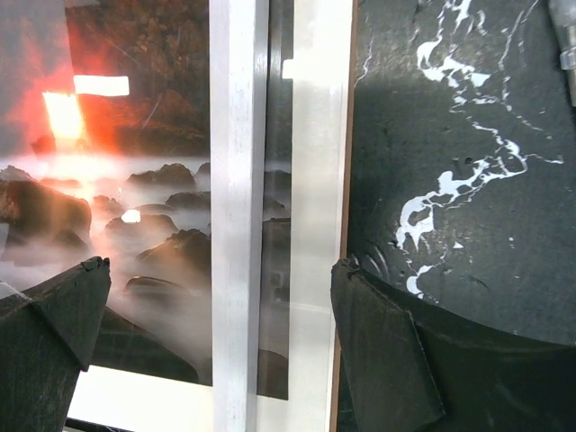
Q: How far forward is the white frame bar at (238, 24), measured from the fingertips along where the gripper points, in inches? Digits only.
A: 3.8
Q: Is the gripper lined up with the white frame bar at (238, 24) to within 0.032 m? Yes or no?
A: no
